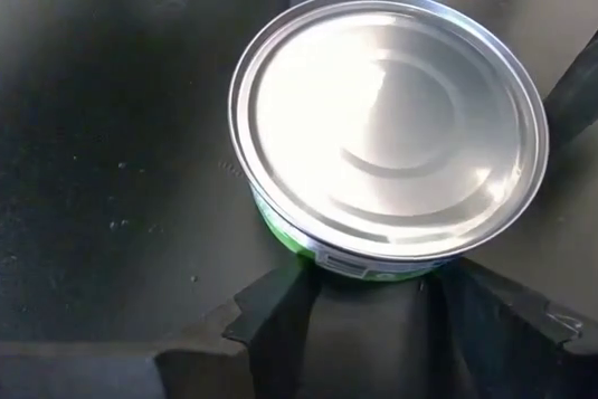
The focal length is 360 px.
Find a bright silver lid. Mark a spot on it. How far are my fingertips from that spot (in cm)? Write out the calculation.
Where the fingertips would meet: at (378, 267), depth ≈ 11.0 cm
Bright silver lid: at (388, 119), depth ≈ 8.6 cm
Ahead = object depth - fingertip depth = 8.6 - 11.0 = -2.4 cm
Right of the fingertips ≈ 0.0 cm
Down from the fingertips ≈ -3.9 cm
Distance = sqrt(ahead^2 + right^2 + down^2) = sqrt((-2.4)^2 + 0.0^2 + (-3.9)^2) = 4.6 cm
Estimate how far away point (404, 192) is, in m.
0.08
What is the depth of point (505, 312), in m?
0.07
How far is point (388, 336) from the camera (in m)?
0.10
